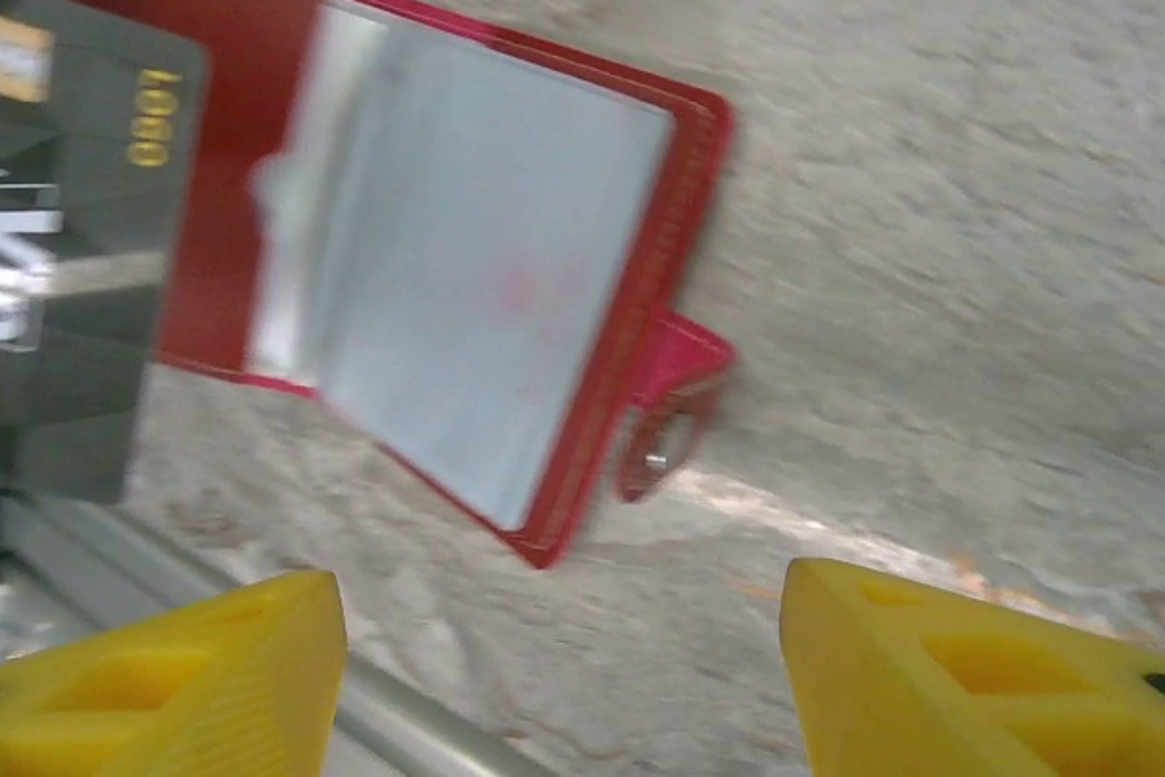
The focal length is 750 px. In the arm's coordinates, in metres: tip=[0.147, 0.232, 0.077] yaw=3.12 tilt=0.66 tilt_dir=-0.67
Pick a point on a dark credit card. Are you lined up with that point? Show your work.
Dark credit card: pixel (62, 298)
Spot straight below the gripper: (730, 478)
Gap right in the picture ≈ -0.089 m
Gap up in the picture ≈ 0.038 m
Picture right, in the arm's axes = (cos(yaw), sin(yaw)) = (cos(3.12), sin(3.12)) = (-1.000, 0.022)
Picture up, in the arm's axes = (-sin(yaw), cos(yaw)) = (-0.022, -1.000)
Move = gap right × picture right + gap up × picture up = -0.089 × (-1.000, 0.022) + 0.038 × (-0.022, -1.000) = (0.088, -0.040) m
Goal = tip + move = (0.147, 0.232) + (0.088, -0.040) = (0.235, 0.192) m
Distance to move = √(0.088² + (-0.040)²) = 0.097 m
Lined up (within 0.02 m)? 0.097 ≥ 0.02, so no
